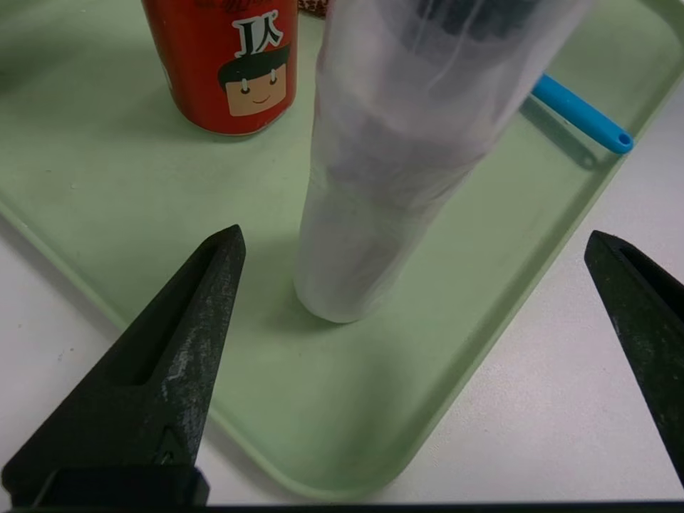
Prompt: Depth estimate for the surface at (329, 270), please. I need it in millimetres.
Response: 142 mm

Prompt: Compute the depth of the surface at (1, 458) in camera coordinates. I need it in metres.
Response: 0.156 m

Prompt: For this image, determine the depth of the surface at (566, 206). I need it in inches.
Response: 8.8 in

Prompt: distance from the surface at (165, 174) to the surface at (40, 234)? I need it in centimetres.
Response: 5.1 cm

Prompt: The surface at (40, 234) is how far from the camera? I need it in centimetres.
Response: 18.5 cm

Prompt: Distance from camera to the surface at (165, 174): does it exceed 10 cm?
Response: Yes

